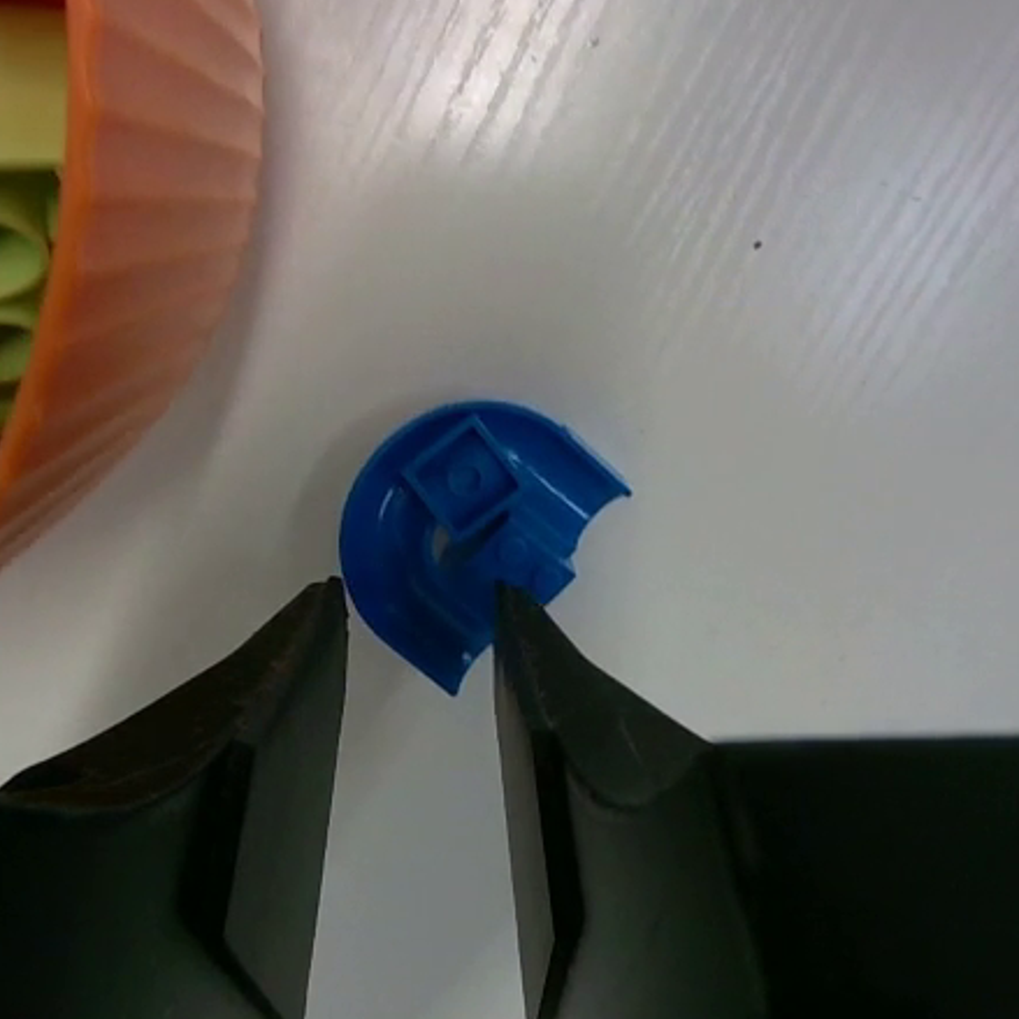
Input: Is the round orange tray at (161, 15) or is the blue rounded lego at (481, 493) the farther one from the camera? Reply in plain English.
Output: The blue rounded lego is the farther one.
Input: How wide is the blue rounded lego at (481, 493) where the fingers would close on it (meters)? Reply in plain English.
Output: Around 0.049 m, I'd say.
